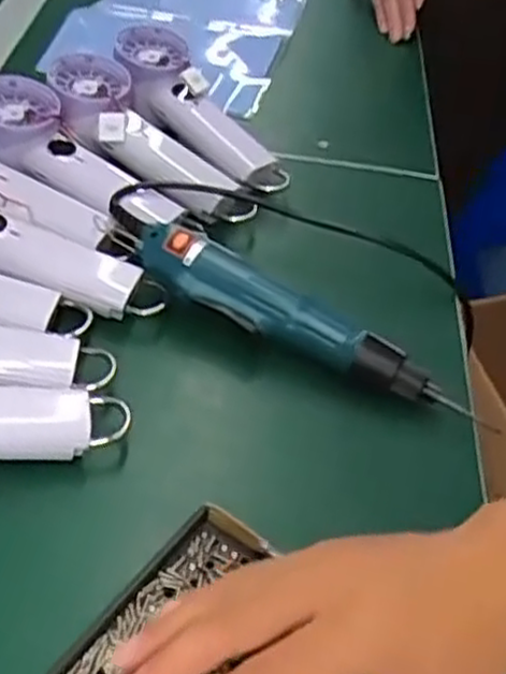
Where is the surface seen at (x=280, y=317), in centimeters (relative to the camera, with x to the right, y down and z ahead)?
(1.7, -1.2, 49.0)

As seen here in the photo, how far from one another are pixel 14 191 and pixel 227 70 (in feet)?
1.118

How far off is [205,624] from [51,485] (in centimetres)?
15.7

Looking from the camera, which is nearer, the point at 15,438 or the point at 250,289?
the point at 15,438

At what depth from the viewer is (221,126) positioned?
0.640m

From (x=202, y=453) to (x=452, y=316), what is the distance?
227mm

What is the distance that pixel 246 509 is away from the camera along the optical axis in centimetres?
44.7

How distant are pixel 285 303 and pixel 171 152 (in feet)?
0.607

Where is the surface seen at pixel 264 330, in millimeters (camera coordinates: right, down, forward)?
(7, -4, 491)

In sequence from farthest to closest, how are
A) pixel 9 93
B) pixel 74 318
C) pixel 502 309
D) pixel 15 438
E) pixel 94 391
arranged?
1. pixel 502 309
2. pixel 9 93
3. pixel 74 318
4. pixel 94 391
5. pixel 15 438

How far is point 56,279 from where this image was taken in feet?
1.669

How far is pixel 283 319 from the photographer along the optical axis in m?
0.490

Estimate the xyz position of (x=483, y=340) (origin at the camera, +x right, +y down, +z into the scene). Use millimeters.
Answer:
(327, 6, 1152)

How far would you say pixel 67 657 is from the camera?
1.106 feet

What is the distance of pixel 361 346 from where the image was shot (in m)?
0.479

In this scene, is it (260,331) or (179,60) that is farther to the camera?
(179,60)

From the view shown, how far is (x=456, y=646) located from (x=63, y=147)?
0.426 meters

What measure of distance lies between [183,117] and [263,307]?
0.227 metres

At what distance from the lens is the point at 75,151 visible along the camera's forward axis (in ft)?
1.888

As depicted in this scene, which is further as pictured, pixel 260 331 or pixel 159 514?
pixel 260 331

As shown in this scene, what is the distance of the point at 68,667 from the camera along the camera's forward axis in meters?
0.335

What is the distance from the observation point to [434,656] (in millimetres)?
302

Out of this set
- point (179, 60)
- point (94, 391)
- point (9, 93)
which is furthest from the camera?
point (179, 60)
